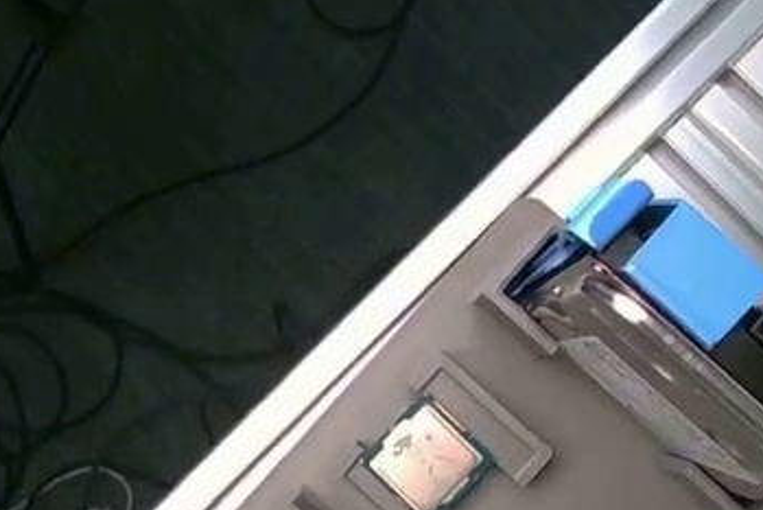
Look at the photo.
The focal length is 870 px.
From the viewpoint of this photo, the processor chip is thirteen inches away.
